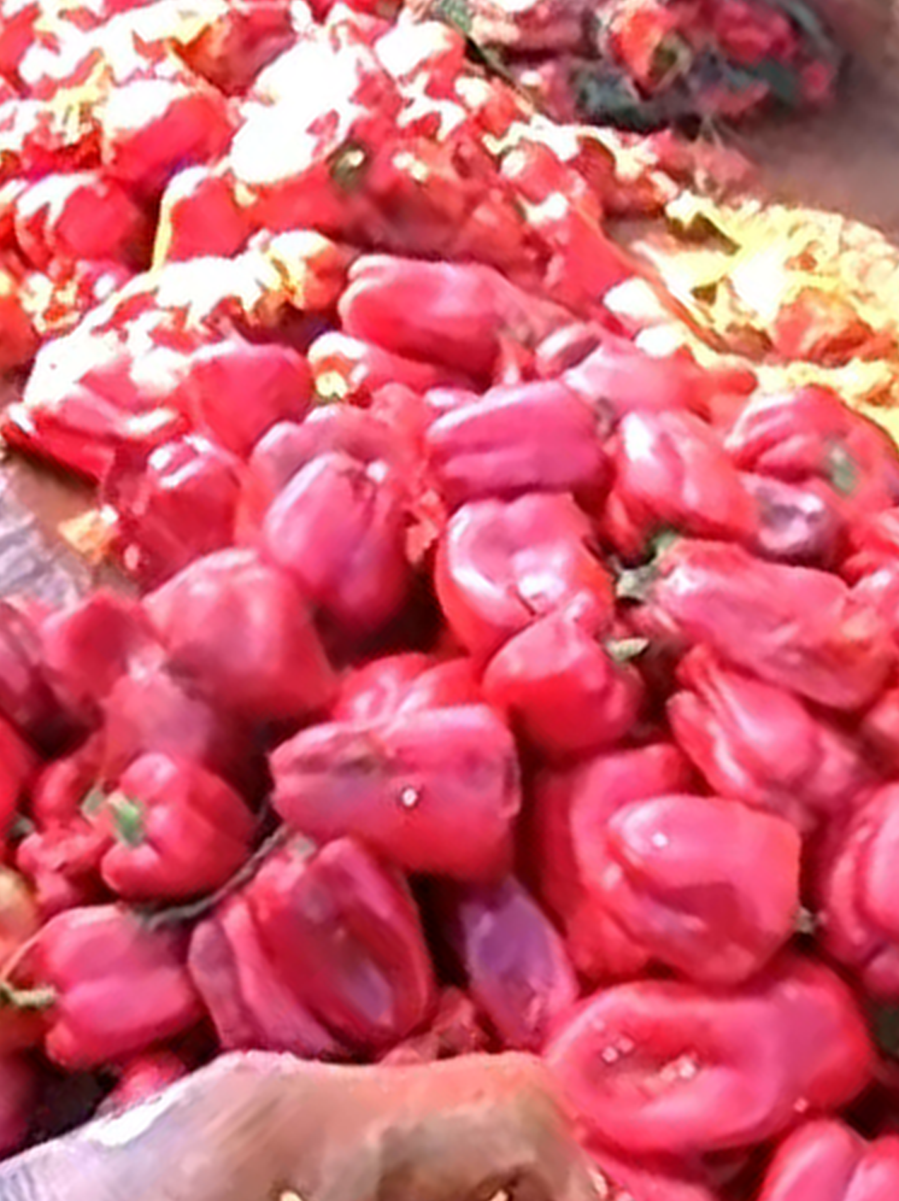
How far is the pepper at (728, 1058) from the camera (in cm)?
66.4
